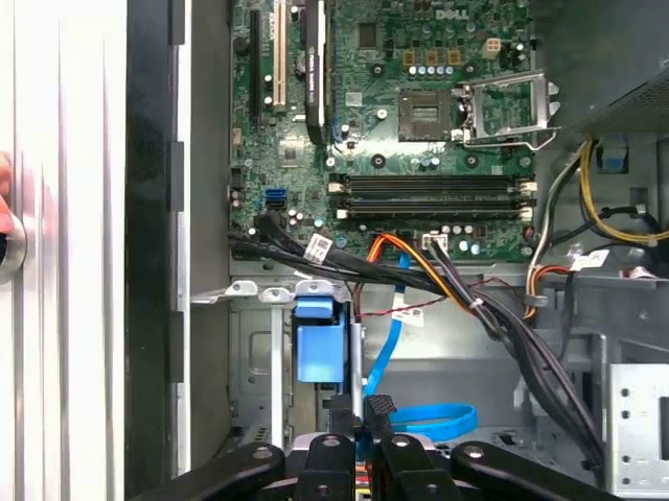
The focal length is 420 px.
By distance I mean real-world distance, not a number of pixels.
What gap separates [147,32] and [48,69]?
25.5 cm

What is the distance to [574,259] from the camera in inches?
13.22

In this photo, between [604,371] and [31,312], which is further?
[31,312]

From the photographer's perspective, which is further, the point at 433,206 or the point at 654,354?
the point at 433,206

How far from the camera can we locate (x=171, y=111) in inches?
7.19

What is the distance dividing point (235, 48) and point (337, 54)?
83mm

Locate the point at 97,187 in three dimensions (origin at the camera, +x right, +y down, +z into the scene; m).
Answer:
(-0.204, -0.059, 0.359)

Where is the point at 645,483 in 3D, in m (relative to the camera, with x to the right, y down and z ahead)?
(0.141, 0.103, 0.185)

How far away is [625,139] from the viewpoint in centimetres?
31.8

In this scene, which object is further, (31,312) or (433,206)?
(31,312)

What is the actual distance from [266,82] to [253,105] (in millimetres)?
21

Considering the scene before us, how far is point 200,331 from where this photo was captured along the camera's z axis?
0.886 feet

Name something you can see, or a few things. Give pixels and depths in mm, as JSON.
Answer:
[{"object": "carrier handle", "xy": [316, 338], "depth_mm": 193}]

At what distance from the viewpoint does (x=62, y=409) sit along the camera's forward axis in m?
0.35

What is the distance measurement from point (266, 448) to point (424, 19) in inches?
13.68

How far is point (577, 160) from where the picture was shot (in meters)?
0.32

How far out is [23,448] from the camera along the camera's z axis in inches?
14.01

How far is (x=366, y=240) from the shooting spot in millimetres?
332
